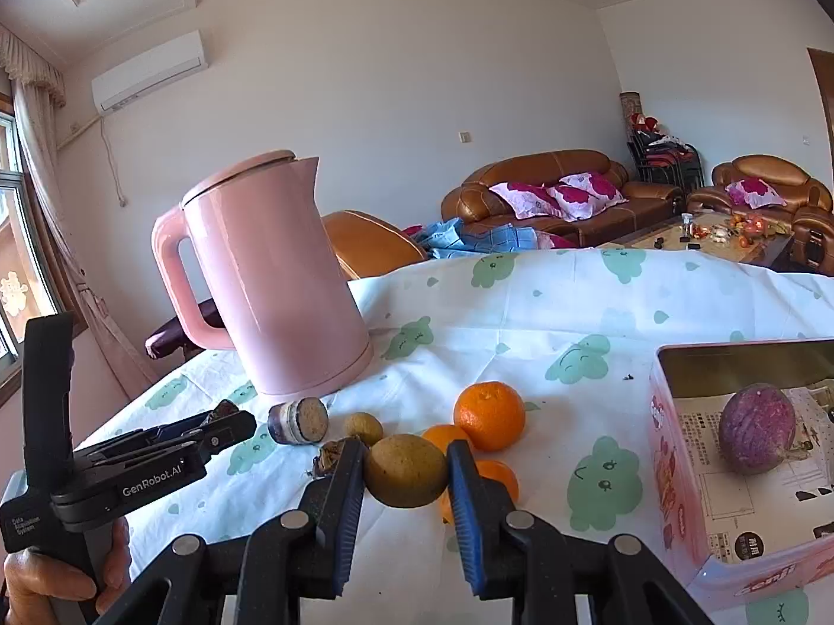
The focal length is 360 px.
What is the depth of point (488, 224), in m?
2.190
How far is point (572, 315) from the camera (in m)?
0.298
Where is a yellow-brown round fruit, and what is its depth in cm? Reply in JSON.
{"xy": [406, 470], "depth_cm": 10.8}
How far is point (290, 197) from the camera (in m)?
0.288
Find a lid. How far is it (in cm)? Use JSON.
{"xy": [281, 155], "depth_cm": 27.4}
